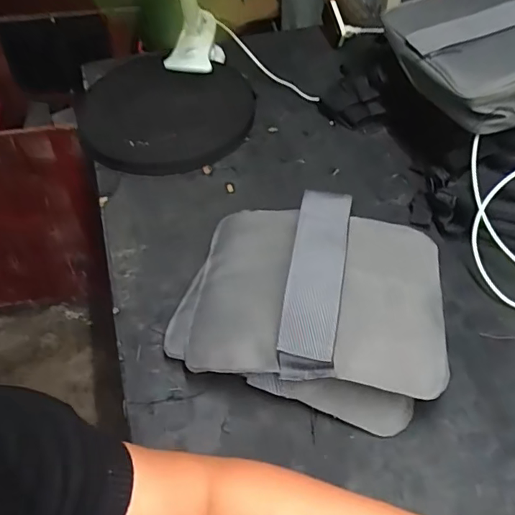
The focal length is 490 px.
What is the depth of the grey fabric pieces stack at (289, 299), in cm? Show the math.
Opposite edges: (187, 288), (449, 379)
Physical span ~ 29.5 cm
Span in pixels = sqrt((449 - 187)**2 + (379 - 288)**2) = 277 px
Distance = focal length * physical span / span in pixels = 490 * 29.5 / 277 = 52.2 cm
